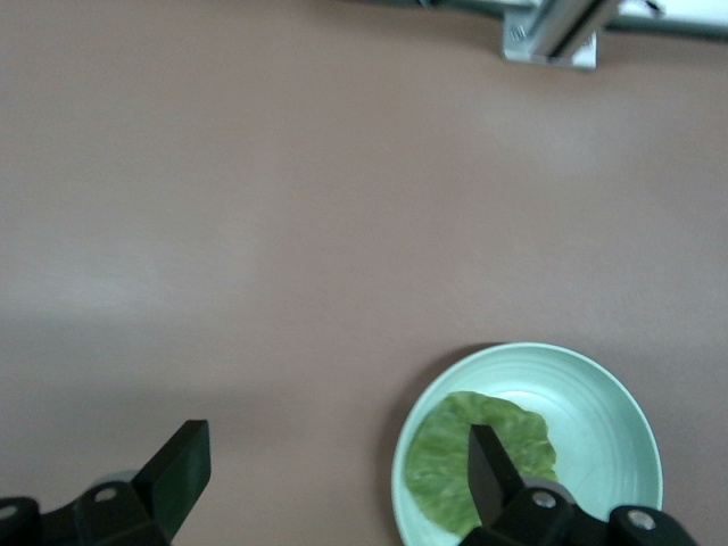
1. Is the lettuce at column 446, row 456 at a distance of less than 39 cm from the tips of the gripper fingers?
yes
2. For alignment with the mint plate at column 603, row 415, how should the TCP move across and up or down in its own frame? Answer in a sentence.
Aligning the claw with the mint plate at column 603, row 415 in the gripper's frame takes 18.6 cm to the right and 5.5 cm down.
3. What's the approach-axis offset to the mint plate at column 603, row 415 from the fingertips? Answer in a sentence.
The forward distance from the fingertips along the tool axis to the mint plate at column 603, row 415 is 15.9 cm.
